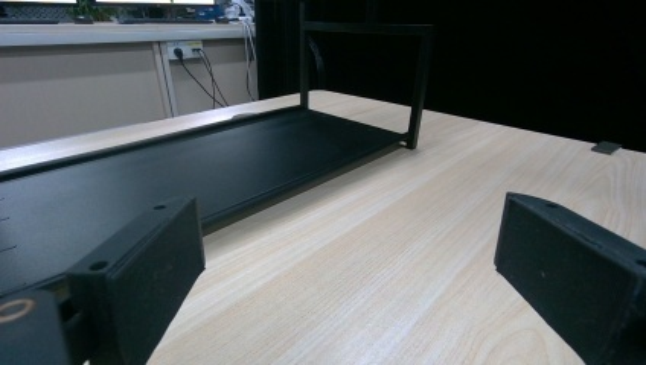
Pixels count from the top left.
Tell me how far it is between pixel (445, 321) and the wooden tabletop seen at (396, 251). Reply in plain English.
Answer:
Pixel (445, 321) and the wooden tabletop seen at (396, 251) are 6.4cm apart.
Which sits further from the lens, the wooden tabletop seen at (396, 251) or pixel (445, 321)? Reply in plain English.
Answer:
Of the two, pixel (445, 321) and the wooden tabletop seen at (396, 251), the farther is the wooden tabletop seen at (396, 251).
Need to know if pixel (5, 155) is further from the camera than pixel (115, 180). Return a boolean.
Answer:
true
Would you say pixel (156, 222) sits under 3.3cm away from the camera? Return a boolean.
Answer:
false
